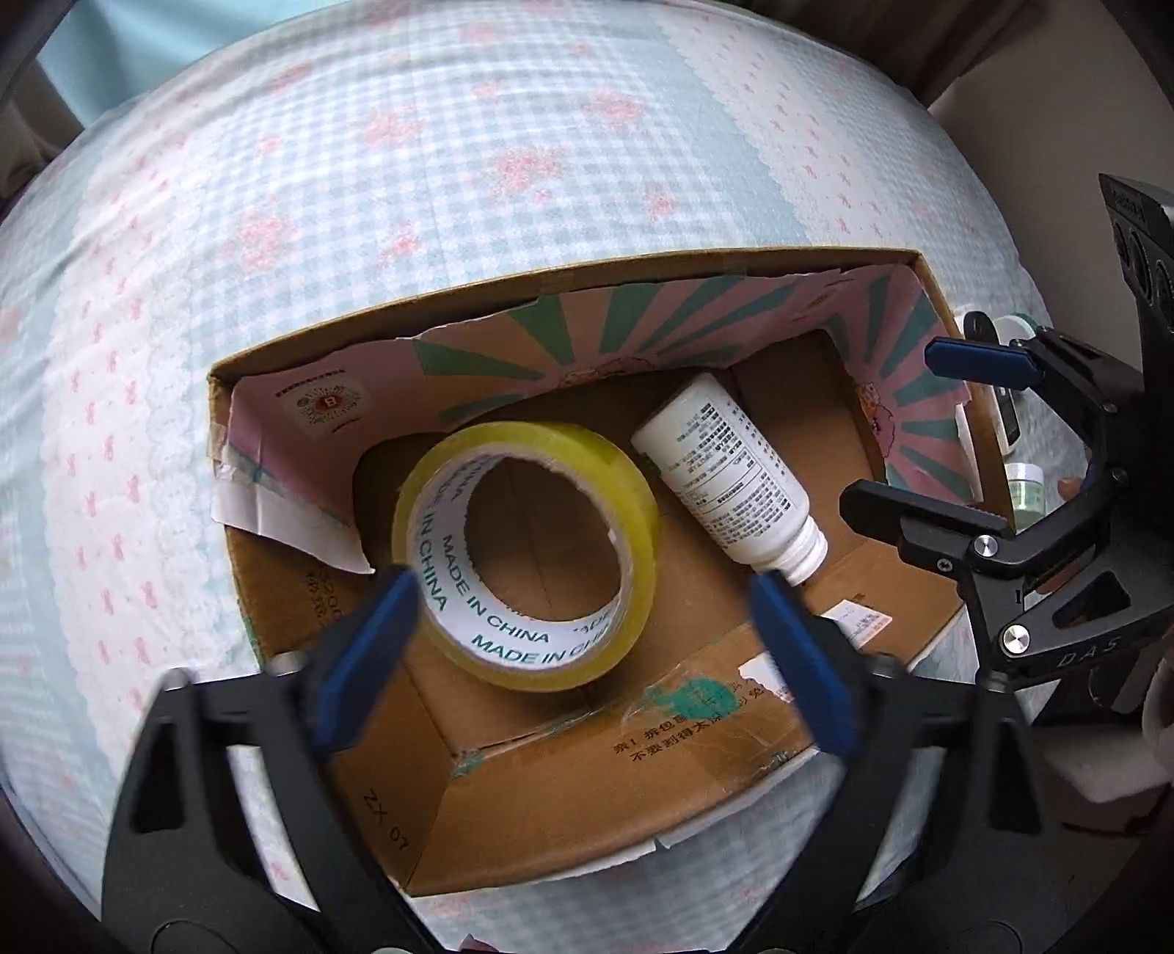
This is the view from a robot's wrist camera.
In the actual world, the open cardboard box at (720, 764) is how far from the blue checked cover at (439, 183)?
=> 12.6in
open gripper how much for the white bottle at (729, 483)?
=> 1.9in
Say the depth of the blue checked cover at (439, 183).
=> 9.2in
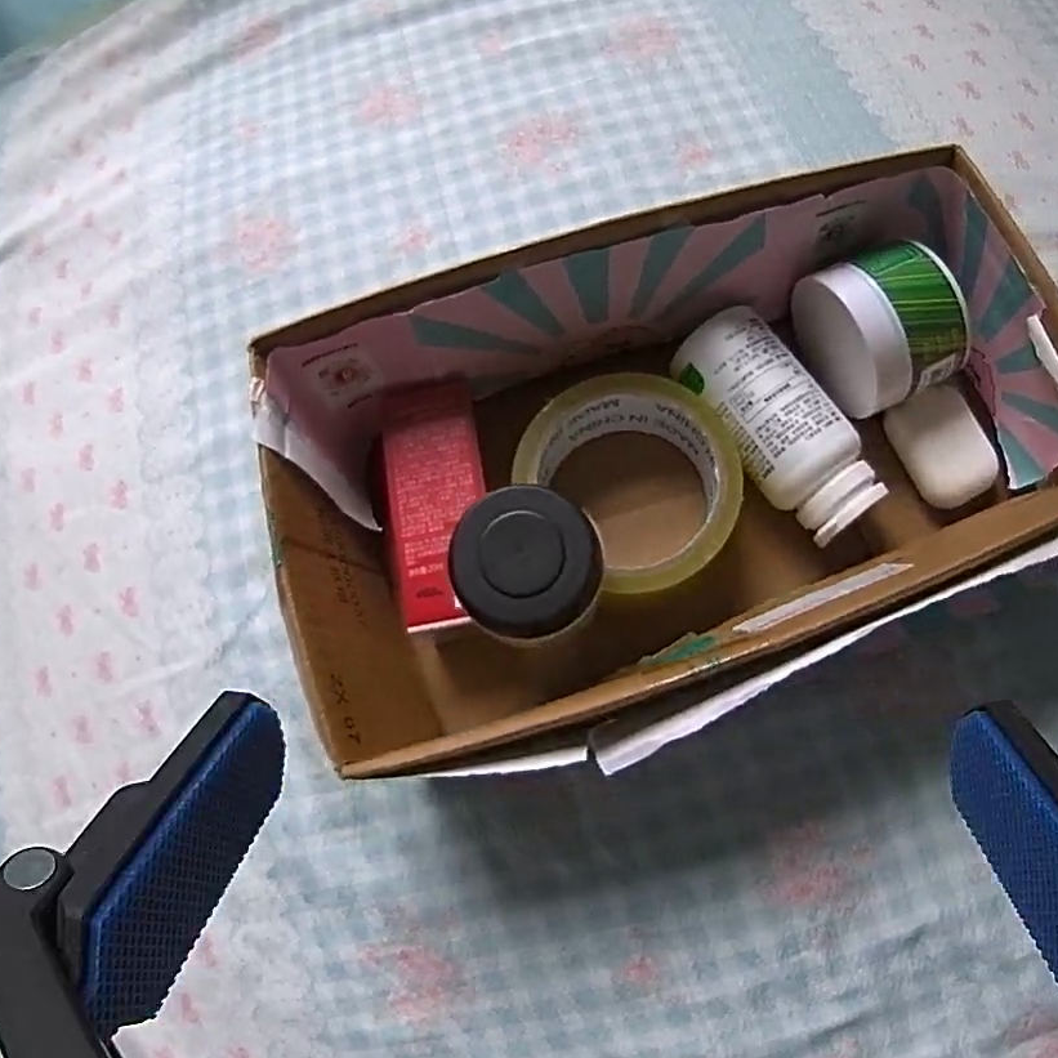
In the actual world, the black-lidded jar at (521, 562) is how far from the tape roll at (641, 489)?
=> 4.4in
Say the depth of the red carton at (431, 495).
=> 12.8in
